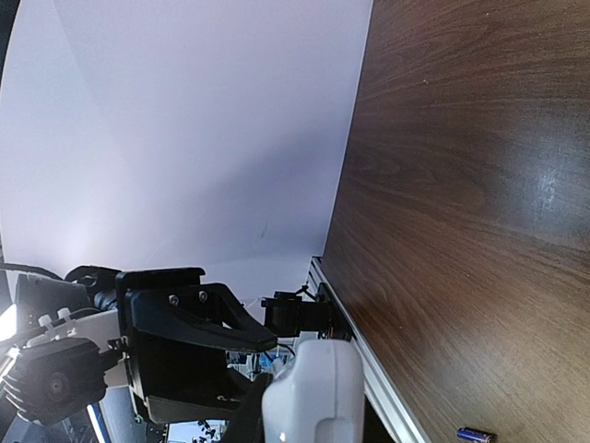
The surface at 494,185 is 0 centimetres above the work surface.
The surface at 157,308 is 27 centimetres above the work surface.
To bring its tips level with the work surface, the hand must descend 21 centimetres.
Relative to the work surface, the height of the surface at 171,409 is 26 centimetres.
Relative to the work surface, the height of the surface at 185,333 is 26 centimetres.
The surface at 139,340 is 29 centimetres above the work surface.
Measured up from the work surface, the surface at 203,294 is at 25 centimetres.
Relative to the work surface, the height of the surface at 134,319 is 29 centimetres.
